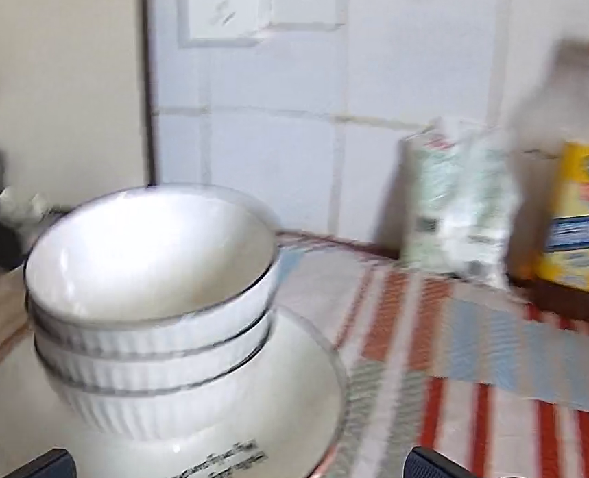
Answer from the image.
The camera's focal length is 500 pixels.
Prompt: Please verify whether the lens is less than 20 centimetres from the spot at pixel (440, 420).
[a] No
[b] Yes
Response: a

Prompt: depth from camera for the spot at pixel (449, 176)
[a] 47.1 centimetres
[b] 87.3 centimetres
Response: a

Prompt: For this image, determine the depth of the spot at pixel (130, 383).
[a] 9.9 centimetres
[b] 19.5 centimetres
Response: b

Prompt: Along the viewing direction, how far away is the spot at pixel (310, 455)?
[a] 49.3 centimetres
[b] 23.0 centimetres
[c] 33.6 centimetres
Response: b

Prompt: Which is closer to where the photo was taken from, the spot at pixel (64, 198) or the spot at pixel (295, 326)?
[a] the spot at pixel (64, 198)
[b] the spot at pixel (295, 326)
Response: b

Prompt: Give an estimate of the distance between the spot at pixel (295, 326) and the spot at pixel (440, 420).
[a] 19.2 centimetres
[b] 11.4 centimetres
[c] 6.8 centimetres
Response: b

